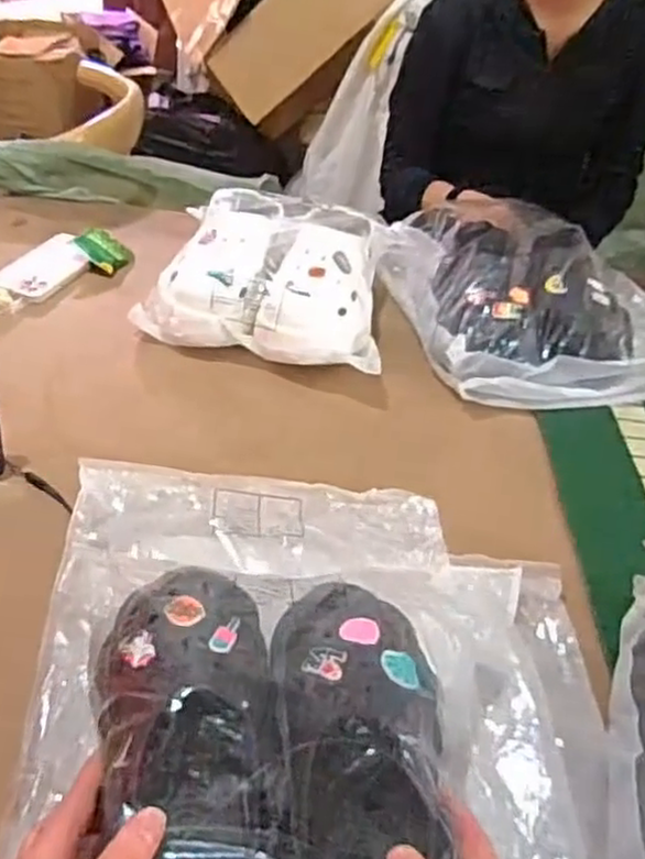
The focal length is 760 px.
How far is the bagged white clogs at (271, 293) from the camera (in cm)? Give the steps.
Endpoints: (128, 315), (379, 357)
True size ≈ 30.7 cm
Size in pixels = sqrt((379 - 128)^2 + (357 - 315)^2) = 254 px
Depth = focal length * true size / size in pixels = 760 * 30.7 / 254 = 91.9 cm
